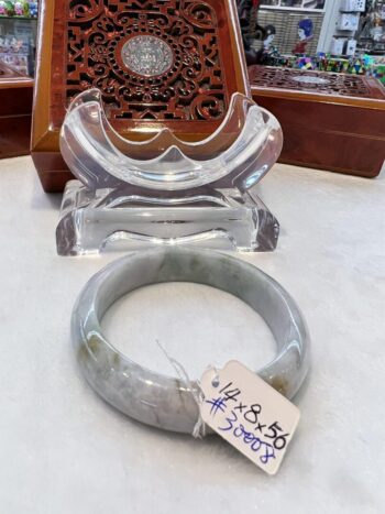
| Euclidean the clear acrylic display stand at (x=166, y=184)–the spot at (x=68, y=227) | 4.3 centimeters |
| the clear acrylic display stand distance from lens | 28.0 centimeters |
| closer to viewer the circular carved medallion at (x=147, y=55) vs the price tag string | the price tag string |
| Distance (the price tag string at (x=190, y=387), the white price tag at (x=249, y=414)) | 1.7 centimeters |
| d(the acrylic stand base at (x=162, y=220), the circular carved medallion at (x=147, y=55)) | 8.6 centimeters |
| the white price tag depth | 19.0 centimeters |
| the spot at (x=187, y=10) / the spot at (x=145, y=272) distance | 14.9 centimeters |
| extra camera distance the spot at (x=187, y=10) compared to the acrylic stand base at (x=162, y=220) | 5.3 centimeters |
